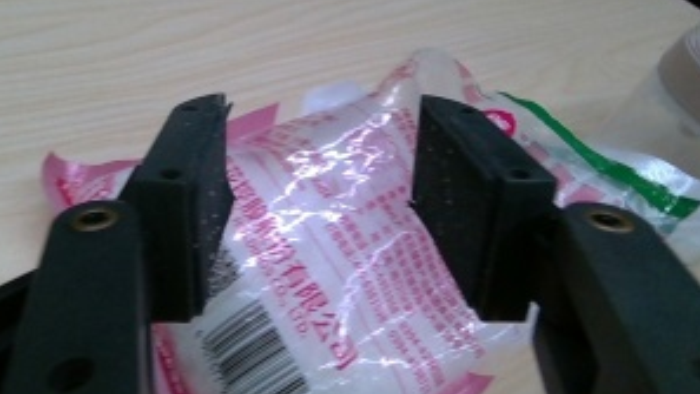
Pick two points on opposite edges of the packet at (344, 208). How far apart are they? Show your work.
Real span ~ 13.0 cm
Opposite edges: (261, 111), (491, 377)
Apparent span = sqrt((491 - 261)**2 + (377 - 111)**2) = 352 px
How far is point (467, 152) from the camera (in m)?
0.088
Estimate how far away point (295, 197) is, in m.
0.170
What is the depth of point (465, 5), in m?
0.406
